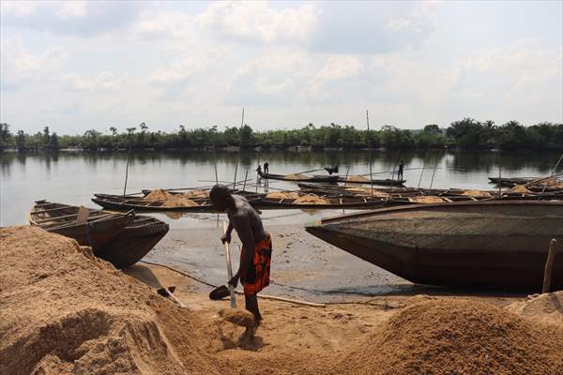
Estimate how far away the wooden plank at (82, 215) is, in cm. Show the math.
Edge pixels: (83, 205), (79, 223)
Real span ≈ 29.2 cm
Span in pixels = √((83 − 79)² + (223 − 205)²) = 18 px
Focal length ≈ 480 px
Distance = focal length × real span ÷ span in pixels = 480 × 29.2 ÷ 18 = 778.7 cm
